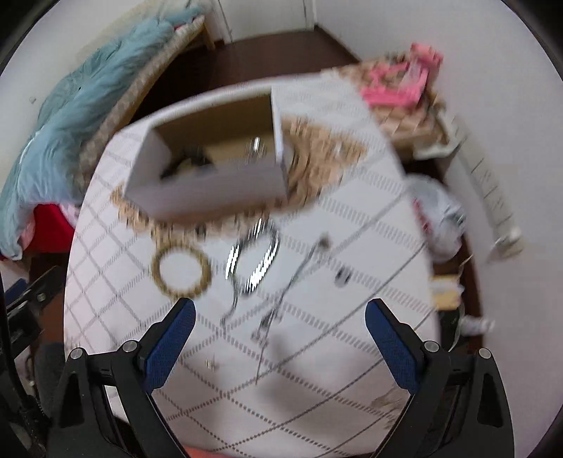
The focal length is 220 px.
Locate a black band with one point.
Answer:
(187, 166)

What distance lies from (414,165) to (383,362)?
2.510 feet

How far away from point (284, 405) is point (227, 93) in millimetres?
487

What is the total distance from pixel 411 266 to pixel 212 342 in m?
0.220

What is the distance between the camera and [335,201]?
0.231 m

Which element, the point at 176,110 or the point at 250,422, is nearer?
the point at 250,422

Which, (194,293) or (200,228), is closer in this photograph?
(194,293)

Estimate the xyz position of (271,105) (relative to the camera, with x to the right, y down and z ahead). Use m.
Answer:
(-0.011, -0.169, 0.237)

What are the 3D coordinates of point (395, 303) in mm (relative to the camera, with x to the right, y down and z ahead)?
(114, 63, 185)

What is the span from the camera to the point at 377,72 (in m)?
0.584

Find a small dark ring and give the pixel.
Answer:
[342,274]

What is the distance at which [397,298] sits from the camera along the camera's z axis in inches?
7.36

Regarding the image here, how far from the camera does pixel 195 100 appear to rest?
35.3 centimetres

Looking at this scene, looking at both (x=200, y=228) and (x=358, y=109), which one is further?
(x=358, y=109)

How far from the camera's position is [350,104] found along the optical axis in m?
0.285

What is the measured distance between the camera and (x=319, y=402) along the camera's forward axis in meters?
0.163

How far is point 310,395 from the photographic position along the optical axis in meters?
0.167

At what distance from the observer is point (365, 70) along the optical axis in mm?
618

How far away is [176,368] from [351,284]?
8.25 inches
